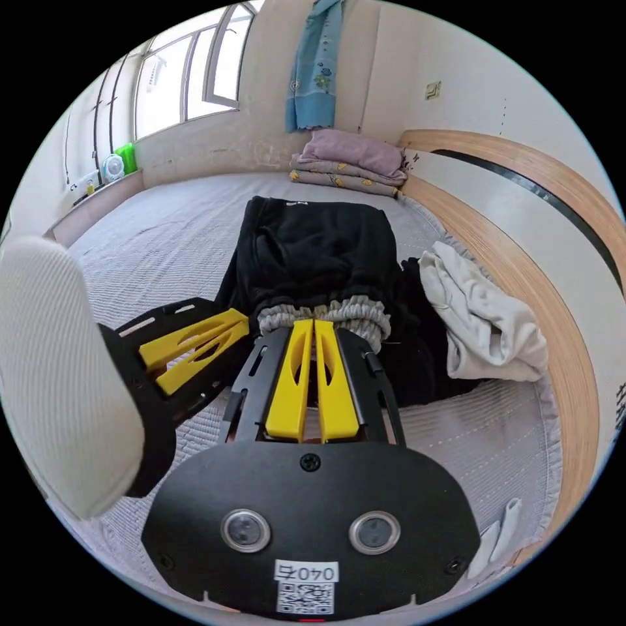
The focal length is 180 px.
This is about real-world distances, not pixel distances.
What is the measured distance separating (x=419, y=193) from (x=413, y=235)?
49.0 cm

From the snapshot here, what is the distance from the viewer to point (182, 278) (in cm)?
41.3

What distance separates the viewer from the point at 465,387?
0.860 ft

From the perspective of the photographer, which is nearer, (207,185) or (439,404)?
(439,404)

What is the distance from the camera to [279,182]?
1.119 m

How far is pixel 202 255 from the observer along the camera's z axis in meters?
0.482

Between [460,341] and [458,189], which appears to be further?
[458,189]

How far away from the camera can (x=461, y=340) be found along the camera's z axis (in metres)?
0.243

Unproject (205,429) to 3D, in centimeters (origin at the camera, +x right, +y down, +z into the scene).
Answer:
(-16.6, 16.4, 22.0)

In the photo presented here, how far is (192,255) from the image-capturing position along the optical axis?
0.480 m

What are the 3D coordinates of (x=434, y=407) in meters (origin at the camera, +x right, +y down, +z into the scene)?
(0.220, 0.160, 0.274)

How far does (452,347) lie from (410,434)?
0.518 ft

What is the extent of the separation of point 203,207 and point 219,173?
4.113 ft

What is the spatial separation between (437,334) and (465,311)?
6.2 centimetres

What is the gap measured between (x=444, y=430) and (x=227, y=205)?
1.172 m

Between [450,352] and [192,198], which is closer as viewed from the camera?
[450,352]

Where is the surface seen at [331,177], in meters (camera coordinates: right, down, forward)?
(0.116, -1.028, 1.083)

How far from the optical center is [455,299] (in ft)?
0.860

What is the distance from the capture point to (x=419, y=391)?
232 millimetres

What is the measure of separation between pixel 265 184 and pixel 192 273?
1058 mm

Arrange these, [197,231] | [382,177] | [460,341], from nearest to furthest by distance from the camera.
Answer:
[460,341] < [197,231] < [382,177]

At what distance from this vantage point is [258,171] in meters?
1.471

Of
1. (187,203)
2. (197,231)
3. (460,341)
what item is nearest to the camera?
(460,341)
